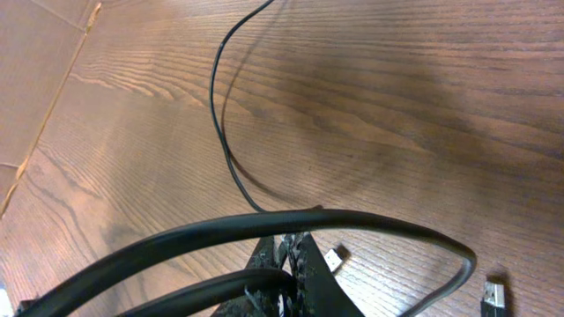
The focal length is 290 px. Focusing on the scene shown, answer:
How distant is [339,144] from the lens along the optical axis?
0.818 feet

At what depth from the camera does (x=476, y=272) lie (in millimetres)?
173

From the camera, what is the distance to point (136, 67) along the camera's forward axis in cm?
51.8

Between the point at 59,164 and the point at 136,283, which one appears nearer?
the point at 136,283

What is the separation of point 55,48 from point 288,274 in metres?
0.905

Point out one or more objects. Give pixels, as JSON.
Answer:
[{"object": "black cables", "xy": [379, 223]}]

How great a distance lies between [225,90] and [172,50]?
17.4 centimetres

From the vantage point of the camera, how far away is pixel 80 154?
54.5 cm

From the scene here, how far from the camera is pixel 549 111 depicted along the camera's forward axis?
6.93 inches

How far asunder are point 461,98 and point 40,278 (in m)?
0.667

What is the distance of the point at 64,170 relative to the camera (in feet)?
1.860

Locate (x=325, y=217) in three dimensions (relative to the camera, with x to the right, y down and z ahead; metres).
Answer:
(0.014, 0.018, 0.085)

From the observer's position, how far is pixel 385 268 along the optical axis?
0.202 metres

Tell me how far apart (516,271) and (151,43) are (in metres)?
0.576

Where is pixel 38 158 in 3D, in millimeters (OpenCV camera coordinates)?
(-579, 4, 679)

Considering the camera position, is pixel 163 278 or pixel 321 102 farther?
pixel 163 278

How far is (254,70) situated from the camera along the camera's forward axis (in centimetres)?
33.8

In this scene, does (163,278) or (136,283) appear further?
(136,283)
